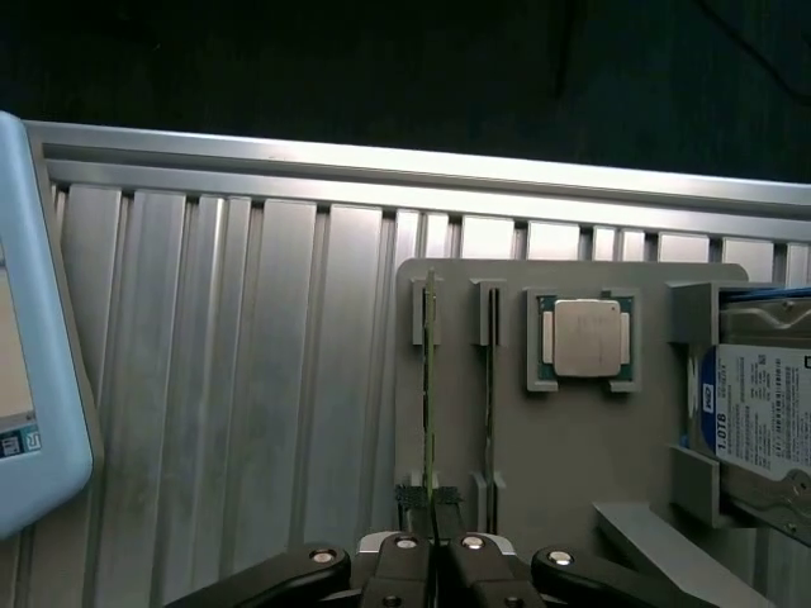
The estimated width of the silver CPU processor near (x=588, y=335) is 4 cm.
